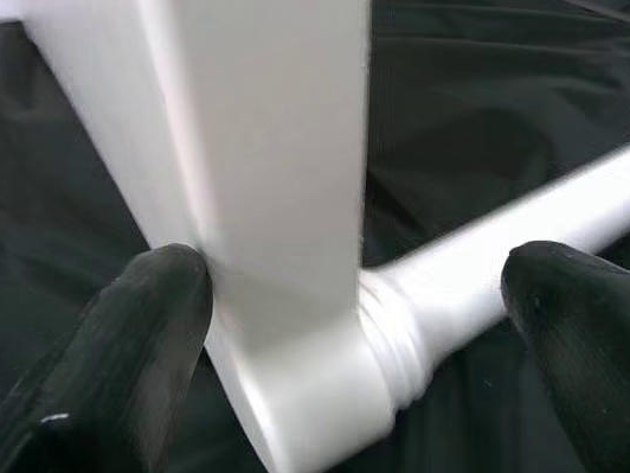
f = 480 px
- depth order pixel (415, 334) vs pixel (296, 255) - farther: Pixel (415, 334).
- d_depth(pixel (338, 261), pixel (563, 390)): 29mm.
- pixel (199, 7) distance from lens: 65mm.
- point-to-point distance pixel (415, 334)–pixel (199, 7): 104mm.
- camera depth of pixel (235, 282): 98mm.
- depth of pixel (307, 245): 100mm.
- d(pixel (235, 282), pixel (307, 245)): 16mm.
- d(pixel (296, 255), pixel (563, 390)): 54mm.
